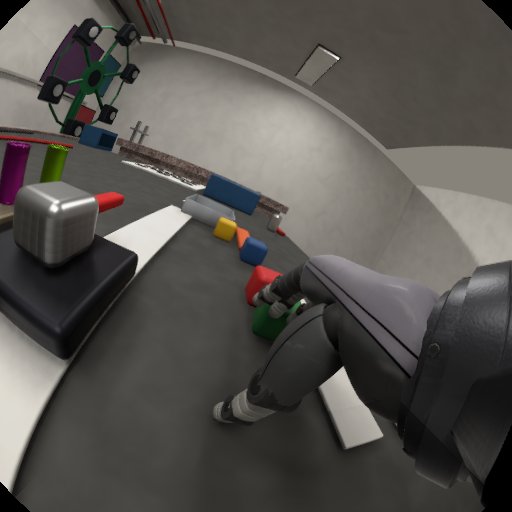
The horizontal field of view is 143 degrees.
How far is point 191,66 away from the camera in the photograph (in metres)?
3.256

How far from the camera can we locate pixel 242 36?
235.1 cm

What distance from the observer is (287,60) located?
279.2 cm

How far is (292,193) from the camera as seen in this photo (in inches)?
185.32

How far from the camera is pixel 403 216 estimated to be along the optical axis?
521.1cm

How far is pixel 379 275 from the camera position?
68 millimetres

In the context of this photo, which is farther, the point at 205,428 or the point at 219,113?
the point at 219,113

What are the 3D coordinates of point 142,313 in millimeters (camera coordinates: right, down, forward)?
(-109, 55, 171)

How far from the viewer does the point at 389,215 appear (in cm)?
523.7

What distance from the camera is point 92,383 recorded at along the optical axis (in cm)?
8.5

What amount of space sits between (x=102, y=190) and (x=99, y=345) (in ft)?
1.645

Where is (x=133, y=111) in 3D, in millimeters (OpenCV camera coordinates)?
(-2943, -3472, 3457)

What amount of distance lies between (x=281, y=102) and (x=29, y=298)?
5.330 metres

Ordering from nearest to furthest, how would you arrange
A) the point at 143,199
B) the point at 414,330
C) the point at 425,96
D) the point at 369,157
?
the point at 414,330 → the point at 143,199 → the point at 425,96 → the point at 369,157

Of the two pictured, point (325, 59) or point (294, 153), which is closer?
point (325, 59)

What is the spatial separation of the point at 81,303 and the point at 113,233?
0.670ft

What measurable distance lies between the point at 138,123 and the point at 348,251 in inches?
235.93

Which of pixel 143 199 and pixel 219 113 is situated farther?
pixel 219 113

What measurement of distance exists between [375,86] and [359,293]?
14.423ft

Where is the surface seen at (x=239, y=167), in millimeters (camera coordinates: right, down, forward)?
(-373, -2001, 4350)

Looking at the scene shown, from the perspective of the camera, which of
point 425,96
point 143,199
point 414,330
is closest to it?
point 414,330

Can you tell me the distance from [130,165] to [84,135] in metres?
1.147

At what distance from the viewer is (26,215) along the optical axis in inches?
2.75
